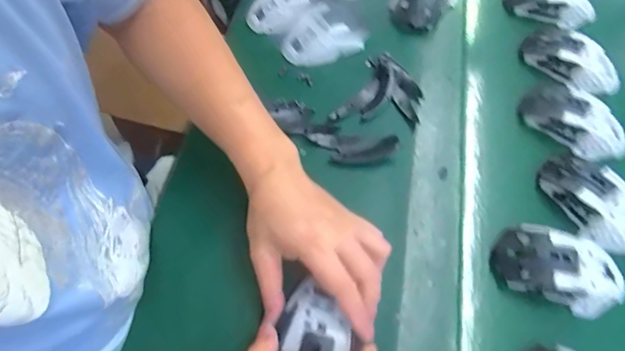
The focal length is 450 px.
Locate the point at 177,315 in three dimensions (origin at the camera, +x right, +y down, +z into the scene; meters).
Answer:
(-0.121, 0.125, 0.401)

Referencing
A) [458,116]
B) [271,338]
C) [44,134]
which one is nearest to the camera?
[44,134]

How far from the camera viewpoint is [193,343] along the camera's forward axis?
388 millimetres

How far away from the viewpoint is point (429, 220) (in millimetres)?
445

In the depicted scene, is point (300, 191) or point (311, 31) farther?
point (311, 31)

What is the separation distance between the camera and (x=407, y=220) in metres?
0.443

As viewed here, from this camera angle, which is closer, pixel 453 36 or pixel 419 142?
pixel 419 142

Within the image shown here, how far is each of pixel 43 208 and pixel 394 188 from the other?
1.020 feet

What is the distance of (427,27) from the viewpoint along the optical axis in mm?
575

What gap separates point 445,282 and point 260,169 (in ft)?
0.649

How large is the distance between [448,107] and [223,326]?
34.8 centimetres

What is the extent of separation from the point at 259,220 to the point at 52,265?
157 mm

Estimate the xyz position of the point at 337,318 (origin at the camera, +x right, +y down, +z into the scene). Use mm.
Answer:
(20, 117, 370)

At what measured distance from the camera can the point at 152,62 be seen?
1.370ft

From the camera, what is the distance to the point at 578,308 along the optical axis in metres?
0.412

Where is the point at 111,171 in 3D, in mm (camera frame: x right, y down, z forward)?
(-170, -4, 371)

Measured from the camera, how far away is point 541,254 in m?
0.409

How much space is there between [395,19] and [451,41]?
0.274 feet

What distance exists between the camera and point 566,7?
0.576 metres

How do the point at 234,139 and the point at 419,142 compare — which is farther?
the point at 419,142

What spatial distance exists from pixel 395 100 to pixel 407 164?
0.091 meters

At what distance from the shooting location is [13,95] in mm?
249

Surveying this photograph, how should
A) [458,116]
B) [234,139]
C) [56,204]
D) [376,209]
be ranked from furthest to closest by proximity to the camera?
[458,116]
[376,209]
[234,139]
[56,204]
